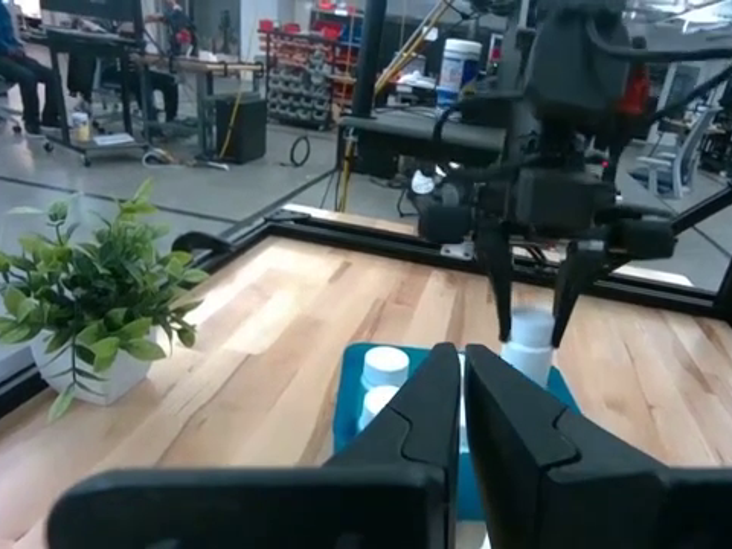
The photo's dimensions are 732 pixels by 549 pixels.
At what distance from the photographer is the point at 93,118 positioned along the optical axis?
4013 millimetres

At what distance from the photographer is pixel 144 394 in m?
0.448

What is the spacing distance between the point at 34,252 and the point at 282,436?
251mm

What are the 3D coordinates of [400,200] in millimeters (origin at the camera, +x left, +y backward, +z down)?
(-253, -3523, -525)

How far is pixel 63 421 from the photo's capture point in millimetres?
411

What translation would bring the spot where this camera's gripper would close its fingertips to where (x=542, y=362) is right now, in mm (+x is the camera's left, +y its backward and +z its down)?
(-116, -264, 48)

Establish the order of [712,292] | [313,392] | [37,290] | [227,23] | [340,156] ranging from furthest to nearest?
[227,23], [340,156], [712,292], [313,392], [37,290]

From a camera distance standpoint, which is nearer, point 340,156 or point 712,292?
point 712,292

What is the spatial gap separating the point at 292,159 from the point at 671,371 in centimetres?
430.5

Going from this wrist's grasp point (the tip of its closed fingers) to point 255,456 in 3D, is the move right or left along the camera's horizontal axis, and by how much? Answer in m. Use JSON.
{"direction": "left", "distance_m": 0.106}

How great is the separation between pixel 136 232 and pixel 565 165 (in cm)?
32.7

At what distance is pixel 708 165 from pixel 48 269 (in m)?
5.095

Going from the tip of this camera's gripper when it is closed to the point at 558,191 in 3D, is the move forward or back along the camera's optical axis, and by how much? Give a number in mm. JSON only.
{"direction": "forward", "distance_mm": 194}

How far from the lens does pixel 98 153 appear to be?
393.8 cm

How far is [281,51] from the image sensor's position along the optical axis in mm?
4692

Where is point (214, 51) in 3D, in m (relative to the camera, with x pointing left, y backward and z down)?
(1.255, -4.282, -1.869)

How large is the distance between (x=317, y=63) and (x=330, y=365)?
15.478 ft

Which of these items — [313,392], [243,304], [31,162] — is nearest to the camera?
[313,392]

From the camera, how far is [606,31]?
11.24 inches

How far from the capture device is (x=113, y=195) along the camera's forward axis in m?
3.356

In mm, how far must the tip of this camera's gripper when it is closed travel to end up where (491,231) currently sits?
272

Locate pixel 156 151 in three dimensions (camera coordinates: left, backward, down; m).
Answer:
(1.626, -4.050, -0.960)

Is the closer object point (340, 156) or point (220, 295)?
point (220, 295)

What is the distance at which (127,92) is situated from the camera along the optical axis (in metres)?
3.953

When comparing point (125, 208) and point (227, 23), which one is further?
point (227, 23)

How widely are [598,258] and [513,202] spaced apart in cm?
7.6

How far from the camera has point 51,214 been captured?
41.4 centimetres
